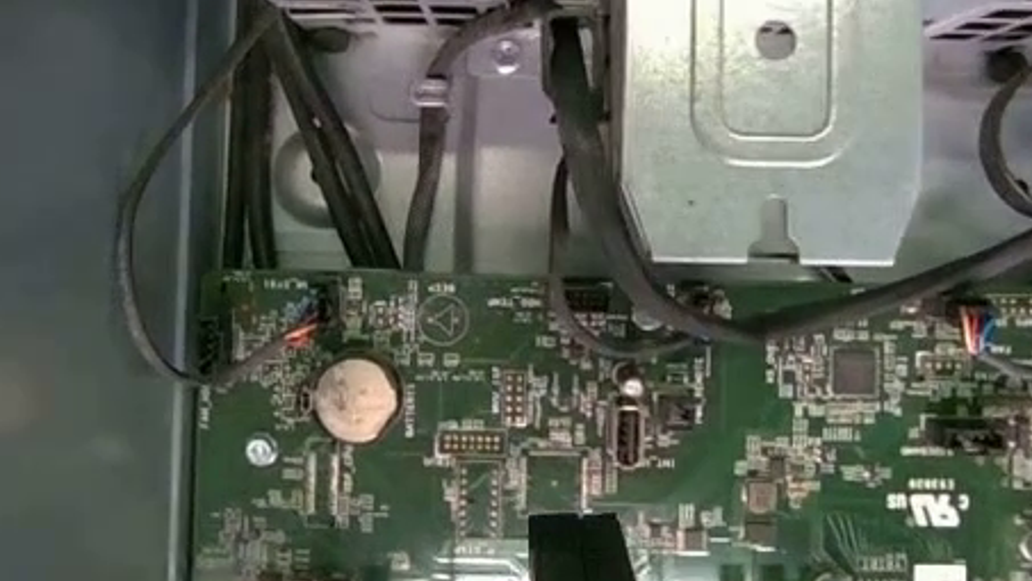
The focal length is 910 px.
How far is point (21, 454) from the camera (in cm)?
14.9
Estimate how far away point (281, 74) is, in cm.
23.2
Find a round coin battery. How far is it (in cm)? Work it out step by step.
Location: (356, 397)
Opposite edges: (325, 430), (388, 367)
Size in the image = sqrt((388 - 325)**2 + (430 - 367)**2) = 89 px
True size ~ 2.1 cm
Depth = focal length * true size / size in the image = 910 * 2.1 / 89 = 21.5 cm
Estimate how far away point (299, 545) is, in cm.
22.1
